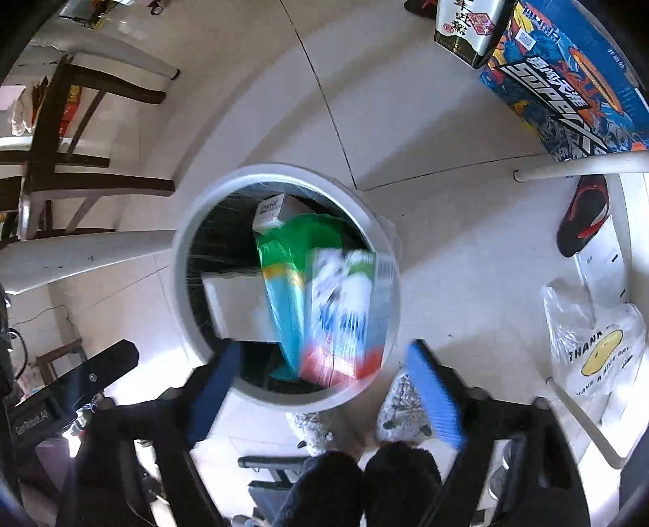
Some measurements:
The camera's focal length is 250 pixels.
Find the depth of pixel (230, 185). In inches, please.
Around 8.3 inches
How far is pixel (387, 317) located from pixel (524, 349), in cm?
Around 45.7 centimetres
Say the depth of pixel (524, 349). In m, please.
Around 0.392 metres
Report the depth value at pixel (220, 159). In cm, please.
Around 50.6 centimetres
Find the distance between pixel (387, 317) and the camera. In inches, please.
Around 7.3 inches
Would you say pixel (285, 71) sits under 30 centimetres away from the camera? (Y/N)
N
